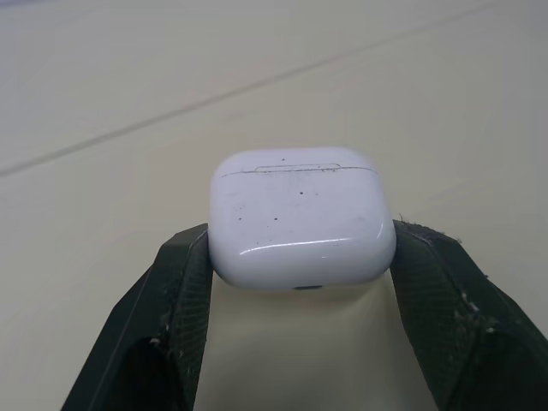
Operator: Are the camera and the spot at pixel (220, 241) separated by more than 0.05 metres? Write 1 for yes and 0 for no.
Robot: 1
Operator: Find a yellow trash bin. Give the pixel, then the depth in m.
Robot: no yellow trash bin visible
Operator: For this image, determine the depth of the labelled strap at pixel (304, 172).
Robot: can't see any labelled strap
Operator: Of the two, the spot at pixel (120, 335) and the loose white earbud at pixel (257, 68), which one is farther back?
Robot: not in the image
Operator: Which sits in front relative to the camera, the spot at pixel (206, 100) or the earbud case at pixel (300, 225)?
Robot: the earbud case at pixel (300, 225)
